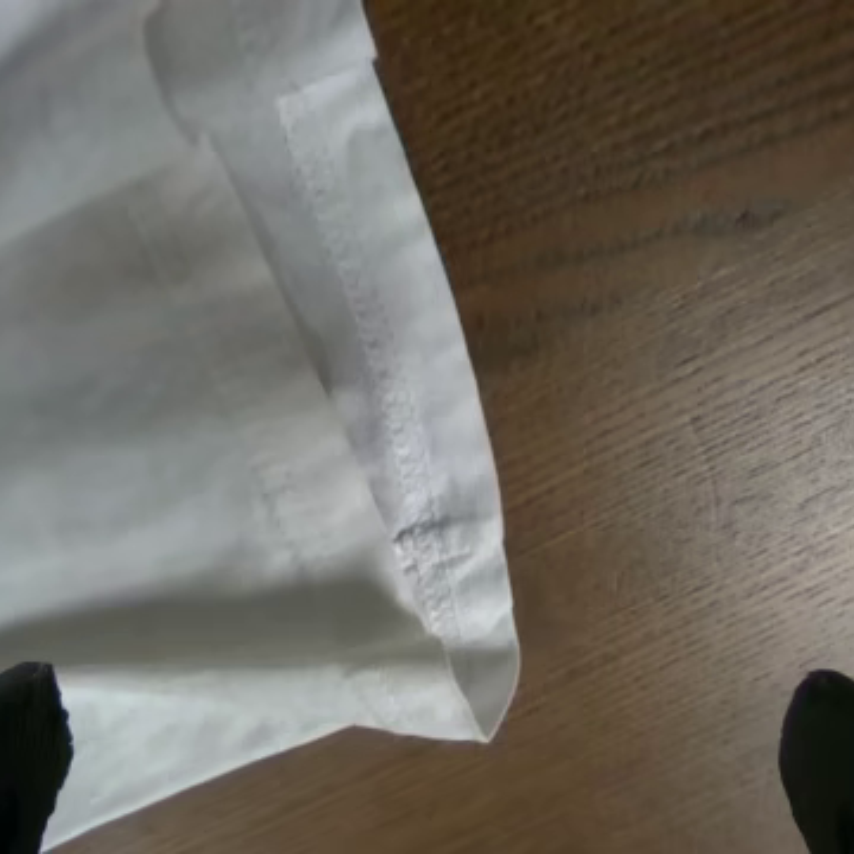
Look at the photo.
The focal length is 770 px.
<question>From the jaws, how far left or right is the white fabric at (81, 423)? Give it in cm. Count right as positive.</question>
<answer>-7.0</answer>
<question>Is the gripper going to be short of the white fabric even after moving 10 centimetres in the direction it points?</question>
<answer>No</answer>
